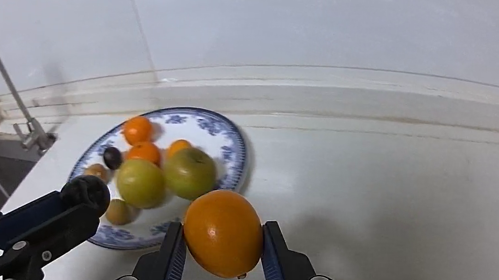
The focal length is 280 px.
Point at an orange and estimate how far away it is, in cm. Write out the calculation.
Location: (222, 228)
Edge pixels: (204, 194), (243, 273)
Apparent size = √((243 − 204)² + (273 − 194)²) = 88 px
Physical size ≈ 3.7 cm
Depth = focal length × physical size / apparent size = 280 × 3.7 / 88 = 11.8 cm
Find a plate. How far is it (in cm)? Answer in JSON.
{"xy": [204, 128], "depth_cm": 35.5}
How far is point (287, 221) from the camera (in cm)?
24.4
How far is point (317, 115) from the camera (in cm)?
34.9
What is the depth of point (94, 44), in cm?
38.2
